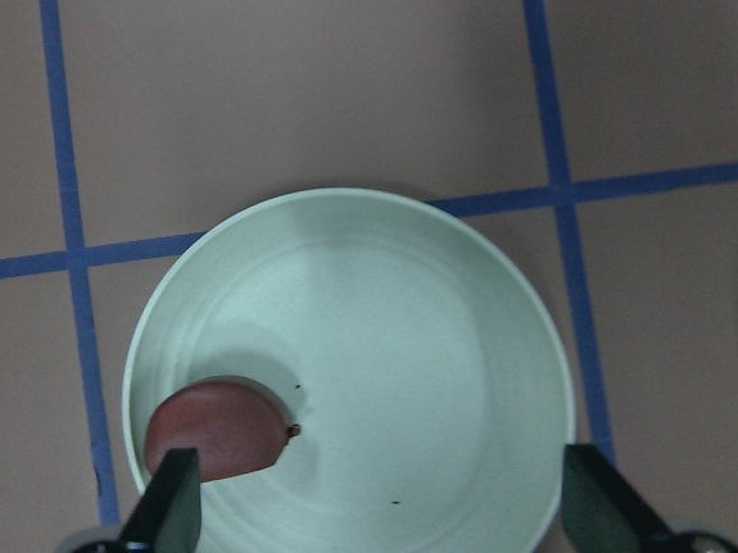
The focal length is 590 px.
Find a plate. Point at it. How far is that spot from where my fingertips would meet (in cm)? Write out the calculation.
Where the fingertips would meet: pixel (376, 460), depth ≈ 16.0 cm
Plate: pixel (408, 347), depth ≈ 28.1 cm
Forward = object depth - fingertip depth = 28.1 - 16.0 = 12.1 cm
Right of the fingertips ≈ 2.4 cm
Down from the fingertips ≈ -1.0 cm
Straight-line distance = sqrt(forward^2 + right^2 + down^2) = sqrt(12.1^2 + 2.4^2 + (-1.0)^2) = 12.4 cm
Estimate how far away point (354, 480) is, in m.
0.282
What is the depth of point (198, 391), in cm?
25.5
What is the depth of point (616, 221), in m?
0.278
